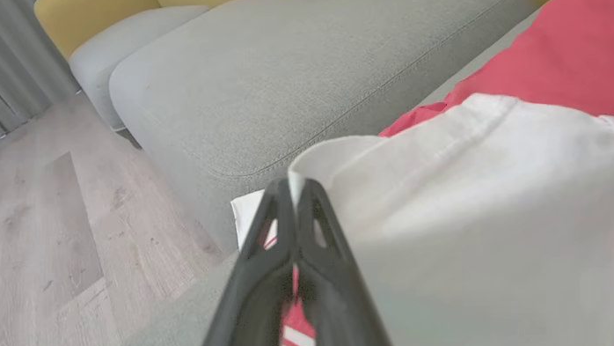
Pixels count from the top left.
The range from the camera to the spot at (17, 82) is 2.89 metres.
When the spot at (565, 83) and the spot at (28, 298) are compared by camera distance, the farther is the spot at (28, 298).
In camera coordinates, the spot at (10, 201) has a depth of 1.75 metres.
